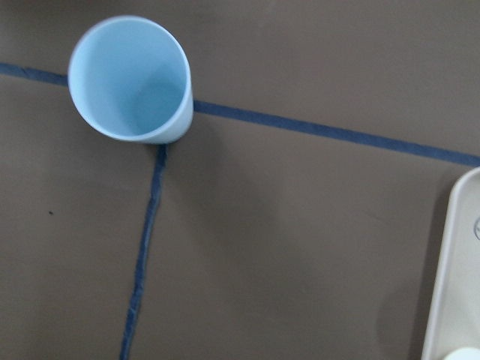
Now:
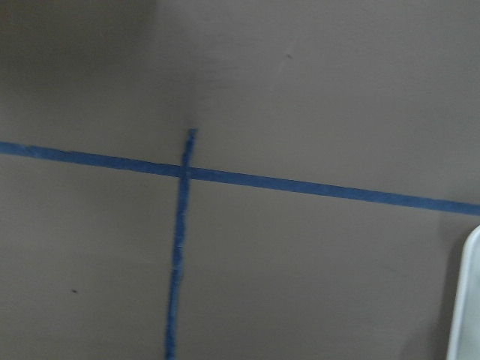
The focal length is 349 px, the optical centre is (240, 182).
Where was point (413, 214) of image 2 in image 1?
[399, 159]
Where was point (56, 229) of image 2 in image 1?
[40, 149]
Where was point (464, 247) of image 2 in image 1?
[452, 195]
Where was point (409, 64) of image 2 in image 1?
[397, 12]
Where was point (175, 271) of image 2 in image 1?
[153, 199]
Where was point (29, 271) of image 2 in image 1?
[9, 188]
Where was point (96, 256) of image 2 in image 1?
[76, 179]
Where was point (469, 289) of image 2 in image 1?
[459, 242]
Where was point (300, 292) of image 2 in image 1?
[279, 231]
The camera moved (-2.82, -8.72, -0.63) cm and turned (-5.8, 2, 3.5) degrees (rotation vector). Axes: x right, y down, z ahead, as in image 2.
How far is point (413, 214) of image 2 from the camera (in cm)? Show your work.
In image 1: (399, 159)
Lens distortion: small
Without the rotation = (399, 159) rotated by (5.8, -2, -3.5) degrees = (384, 114)
Parallax in y = 114 − 214 = -100 px
Pixels from centre = 114 − 182 = -68 px
Depth = (focal length × move down − pixels from centre × move ahead) ÷ parallax = (349 × (-8.72) − (-68) × (-0.63)) ÷ (-100) = (-3043.28 − 42.84) ÷ (-100) = -3086.12 ÷ (-100) = 30.9 cm
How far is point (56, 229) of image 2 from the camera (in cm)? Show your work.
In image 1: (40, 149)
Lens distortion: small
Without the rotation = (40, 149) rotated by (5.8, -2, -3.5) degrees = (18, 125)
Parallax in y = 125 − 229 = -104 px
Pixels from centre = 125 − 182 = -57 px
Depth = (focal length × move down − pixels from centre × move ahead) ÷ parallax = (349 × (-8.72) − (-57) × (-0.63)) ÷ (-104) = (-3043.28 − 35.91) ÷ (-104) = -3079.19 ÷ (-104) = 29.6 cm
